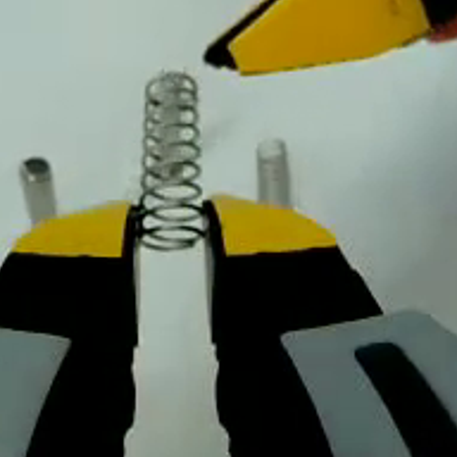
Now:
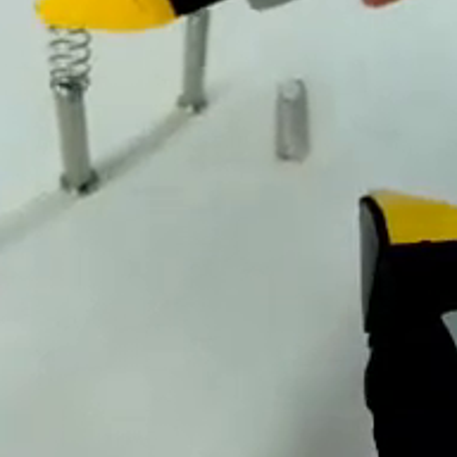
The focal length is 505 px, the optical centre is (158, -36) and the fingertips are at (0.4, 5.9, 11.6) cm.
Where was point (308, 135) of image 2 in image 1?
[291, 195]
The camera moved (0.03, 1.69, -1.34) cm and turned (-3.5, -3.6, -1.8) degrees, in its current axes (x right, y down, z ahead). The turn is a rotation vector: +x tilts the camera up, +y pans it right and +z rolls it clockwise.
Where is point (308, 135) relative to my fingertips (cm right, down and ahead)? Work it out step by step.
Match in image 1: (291, 195)
Lens distortion: too large to triangulate
Depth ≈ 24.3 cm
Right of the camera ≈ 7.8 cm
Down from the camera ≈ 8.9 cm
Offset = (right, down, depth) - fingertips = (7.8, 8.9, 24.3) - (0.4, 5.9, 11.6) = (7.4, 3.0, 12.7) cm
Between the fingers? no
